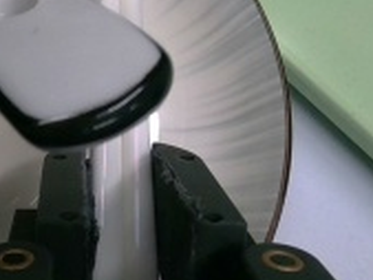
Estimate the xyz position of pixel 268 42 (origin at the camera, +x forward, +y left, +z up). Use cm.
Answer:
(13.6, -2.1, 2.6)

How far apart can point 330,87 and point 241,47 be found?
4.7 cm

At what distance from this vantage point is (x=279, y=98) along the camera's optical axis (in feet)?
0.423

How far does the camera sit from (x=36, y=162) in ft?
0.415

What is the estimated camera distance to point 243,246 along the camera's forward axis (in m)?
0.075

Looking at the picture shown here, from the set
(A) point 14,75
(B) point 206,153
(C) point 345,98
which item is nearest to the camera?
(A) point 14,75

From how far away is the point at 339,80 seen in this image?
17.6 centimetres

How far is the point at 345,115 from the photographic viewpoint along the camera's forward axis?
162 mm

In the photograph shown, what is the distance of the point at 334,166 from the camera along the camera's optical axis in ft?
0.533

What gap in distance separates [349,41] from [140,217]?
126 millimetres

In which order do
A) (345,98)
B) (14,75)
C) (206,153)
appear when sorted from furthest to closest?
1. (345,98)
2. (206,153)
3. (14,75)

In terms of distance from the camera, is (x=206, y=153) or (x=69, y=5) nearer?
(x=69, y=5)

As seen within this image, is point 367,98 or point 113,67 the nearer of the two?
point 113,67

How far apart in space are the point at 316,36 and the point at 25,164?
0.113 m

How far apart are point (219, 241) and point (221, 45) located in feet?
0.268

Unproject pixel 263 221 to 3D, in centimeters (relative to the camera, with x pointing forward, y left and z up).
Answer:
(11.3, -1.6, -1.8)

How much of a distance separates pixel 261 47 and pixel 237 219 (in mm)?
73

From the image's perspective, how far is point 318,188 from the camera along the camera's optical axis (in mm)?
157

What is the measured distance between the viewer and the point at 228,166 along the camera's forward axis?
0.129 m

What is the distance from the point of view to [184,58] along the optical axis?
14.8 cm

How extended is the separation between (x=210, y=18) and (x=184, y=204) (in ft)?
0.270

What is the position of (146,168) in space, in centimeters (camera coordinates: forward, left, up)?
(9.7, 0.8, -0.6)
